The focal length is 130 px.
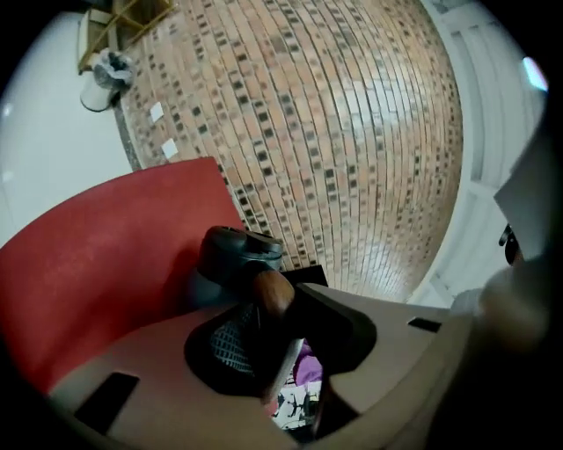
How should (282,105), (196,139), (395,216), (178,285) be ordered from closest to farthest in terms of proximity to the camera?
1. (178,285)
2. (282,105)
3. (196,139)
4. (395,216)

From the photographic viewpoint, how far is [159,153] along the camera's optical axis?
22.36 inches

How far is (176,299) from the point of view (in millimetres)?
164

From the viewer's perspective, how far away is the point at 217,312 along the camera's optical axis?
6.1 centimetres

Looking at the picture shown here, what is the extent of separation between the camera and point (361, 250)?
874mm

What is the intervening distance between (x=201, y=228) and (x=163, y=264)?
121mm

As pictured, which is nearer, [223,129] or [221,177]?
[221,177]

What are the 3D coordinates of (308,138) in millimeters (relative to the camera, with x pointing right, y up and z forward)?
(147, 381, 548)

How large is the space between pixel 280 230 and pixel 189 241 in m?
0.603

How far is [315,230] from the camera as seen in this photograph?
79.5 cm

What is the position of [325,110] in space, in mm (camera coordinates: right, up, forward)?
(220, 501, 479)

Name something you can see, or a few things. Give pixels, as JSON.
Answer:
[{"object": "cloth", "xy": [307, 365]}]

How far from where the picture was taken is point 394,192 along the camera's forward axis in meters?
0.646

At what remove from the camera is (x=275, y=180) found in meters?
0.655

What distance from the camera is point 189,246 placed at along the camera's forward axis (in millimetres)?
227

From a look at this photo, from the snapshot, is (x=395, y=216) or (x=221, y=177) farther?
(x=395, y=216)

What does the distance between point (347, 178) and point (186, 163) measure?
27.39 inches

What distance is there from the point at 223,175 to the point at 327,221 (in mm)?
642
